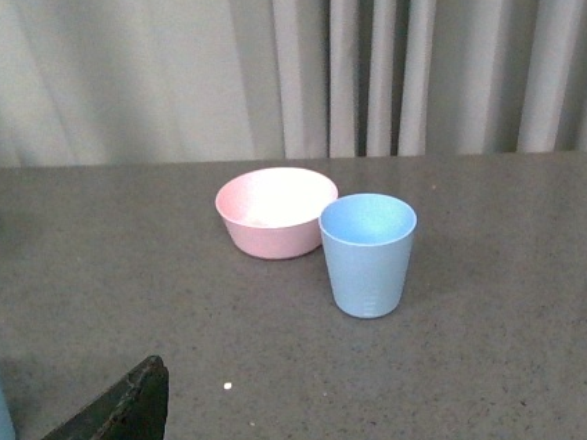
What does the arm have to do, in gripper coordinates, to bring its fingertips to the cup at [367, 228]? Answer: right: 0.7 cm, down: 15.3 cm and forward: 33.8 cm
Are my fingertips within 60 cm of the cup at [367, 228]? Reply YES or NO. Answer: YES
